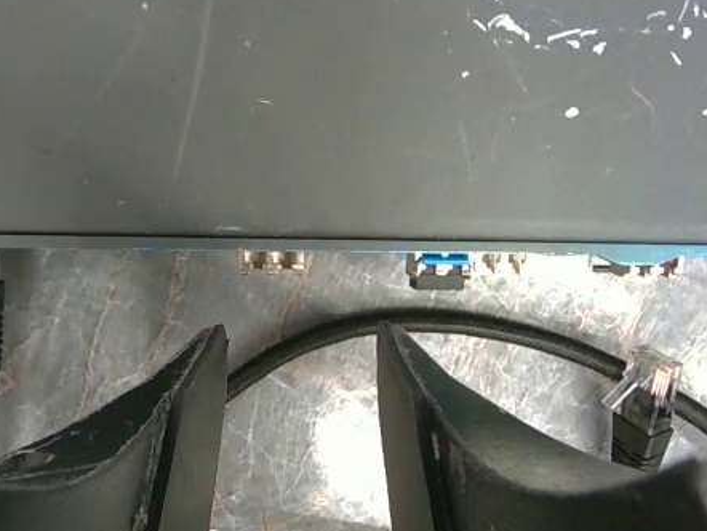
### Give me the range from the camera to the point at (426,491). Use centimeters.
8.9 cm.

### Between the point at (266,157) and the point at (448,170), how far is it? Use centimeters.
3.8 cm.

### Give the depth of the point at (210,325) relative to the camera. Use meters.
0.170 m.

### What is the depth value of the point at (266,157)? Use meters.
0.124 m.

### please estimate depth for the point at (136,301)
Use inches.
6.5 in.

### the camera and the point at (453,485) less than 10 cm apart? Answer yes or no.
Yes.

